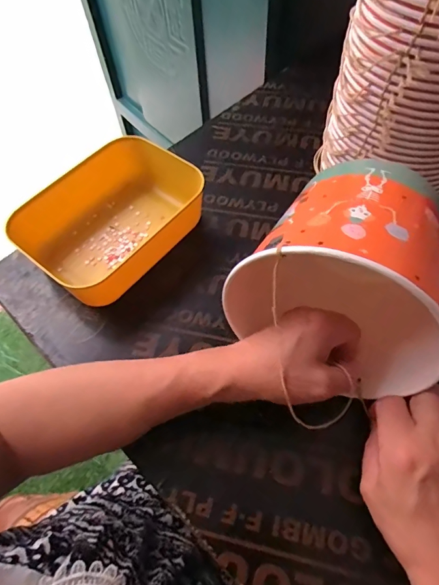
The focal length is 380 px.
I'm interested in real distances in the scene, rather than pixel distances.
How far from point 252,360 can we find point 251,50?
0.621 m

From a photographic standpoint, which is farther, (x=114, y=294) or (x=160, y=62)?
(x=160, y=62)

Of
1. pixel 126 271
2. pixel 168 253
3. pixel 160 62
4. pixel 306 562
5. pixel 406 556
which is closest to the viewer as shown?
pixel 406 556

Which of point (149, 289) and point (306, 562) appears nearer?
point (306, 562)

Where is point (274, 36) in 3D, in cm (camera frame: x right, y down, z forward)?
(8.1, -38.0, 57.9)

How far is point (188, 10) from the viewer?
2.345 ft

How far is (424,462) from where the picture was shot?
9.66 inches

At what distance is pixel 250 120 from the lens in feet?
1.820

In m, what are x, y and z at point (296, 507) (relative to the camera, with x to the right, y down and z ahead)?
(0.061, 0.171, 0.295)

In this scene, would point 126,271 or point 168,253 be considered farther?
point 168,253

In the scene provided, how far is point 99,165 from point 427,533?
457 millimetres

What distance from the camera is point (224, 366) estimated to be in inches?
11.42

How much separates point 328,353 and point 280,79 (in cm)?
49.5

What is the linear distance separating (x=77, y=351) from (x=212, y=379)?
16.7cm

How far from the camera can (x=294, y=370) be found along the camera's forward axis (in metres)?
0.270

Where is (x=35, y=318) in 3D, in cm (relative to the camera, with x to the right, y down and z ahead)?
(-19.5, 2.8, 39.8)

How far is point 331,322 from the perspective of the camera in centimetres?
29.2

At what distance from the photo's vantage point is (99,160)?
1.459 ft

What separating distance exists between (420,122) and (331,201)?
0.570 ft

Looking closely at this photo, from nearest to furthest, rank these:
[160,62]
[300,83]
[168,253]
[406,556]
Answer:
[406,556] < [168,253] < [300,83] < [160,62]

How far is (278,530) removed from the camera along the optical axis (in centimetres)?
28.7

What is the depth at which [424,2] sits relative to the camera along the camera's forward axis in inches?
11.38

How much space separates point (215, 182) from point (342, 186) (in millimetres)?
230
